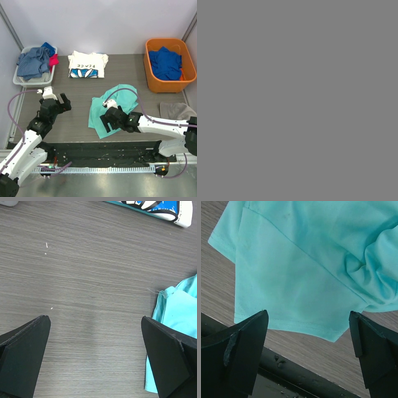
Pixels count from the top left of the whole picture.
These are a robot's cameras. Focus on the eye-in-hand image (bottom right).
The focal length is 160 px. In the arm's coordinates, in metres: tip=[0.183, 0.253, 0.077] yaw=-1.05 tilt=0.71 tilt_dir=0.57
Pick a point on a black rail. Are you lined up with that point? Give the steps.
Black rail: pixel (282, 364)
Going straight down, the gripper lands at: (311, 304)
Error right in the image ≈ -0.041 m
Error up in the image ≈ -0.091 m
Image right, in the arm's axes = (cos(yaw), sin(yaw)) = (cos(-1.05), sin(-1.05)) = (0.498, -0.867)
Image up, in the arm's axes = (-sin(yaw), cos(yaw)) = (0.867, 0.498)
Move = error right * image right + error up * image up = -0.041 * (0.498, -0.867) + (-0.091) * (0.867, 0.498) = (-0.099, -0.010) m
Target = tip + move = (0.183, 0.253) + (-0.099, -0.010) = (0.084, 0.243) m
Distance to move = sqrt((-0.099)^2 + (-0.010)^2) = 0.100 m
Lined up (within 0.02 m)? 0.100 >= 0.02, so no
